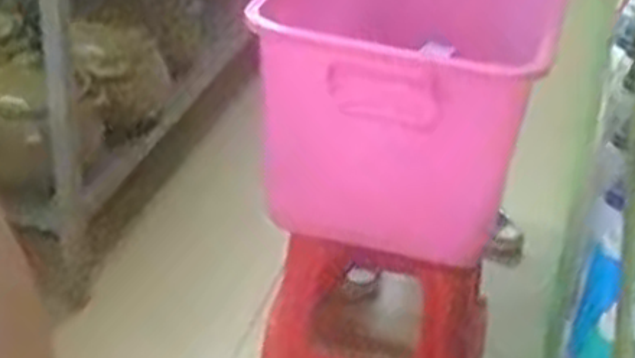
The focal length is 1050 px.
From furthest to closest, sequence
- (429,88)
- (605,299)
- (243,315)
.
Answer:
1. (243,315)
2. (605,299)
3. (429,88)

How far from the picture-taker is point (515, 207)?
2281mm

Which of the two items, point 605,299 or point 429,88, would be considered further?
point 605,299

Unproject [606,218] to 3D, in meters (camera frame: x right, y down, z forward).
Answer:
(0.497, 0.068, 1.780)

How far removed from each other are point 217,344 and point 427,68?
80.8 cm

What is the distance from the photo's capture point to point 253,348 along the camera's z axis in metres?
1.952

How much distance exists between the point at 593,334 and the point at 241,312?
25.84 inches

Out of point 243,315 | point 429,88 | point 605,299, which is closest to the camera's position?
point 429,88

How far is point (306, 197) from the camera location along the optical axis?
1.528m

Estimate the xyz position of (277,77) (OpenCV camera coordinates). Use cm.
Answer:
(-5.4, -13.9, 144.9)

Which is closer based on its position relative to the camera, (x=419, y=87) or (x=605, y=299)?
(x=419, y=87)

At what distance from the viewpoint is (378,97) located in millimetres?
1386

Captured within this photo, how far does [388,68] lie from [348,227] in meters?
0.265

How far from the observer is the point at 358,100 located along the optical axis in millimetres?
1410

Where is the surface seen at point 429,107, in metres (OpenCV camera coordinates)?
(0.144, -0.092, 1.348)

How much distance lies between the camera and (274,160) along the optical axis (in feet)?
5.045

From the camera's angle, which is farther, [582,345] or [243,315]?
[243,315]

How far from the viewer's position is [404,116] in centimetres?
137.3

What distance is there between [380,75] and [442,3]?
43.4 cm

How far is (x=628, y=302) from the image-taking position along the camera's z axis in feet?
4.031

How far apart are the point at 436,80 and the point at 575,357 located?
20.40 inches

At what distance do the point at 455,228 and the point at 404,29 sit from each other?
0.488 m

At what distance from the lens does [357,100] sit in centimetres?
140.8
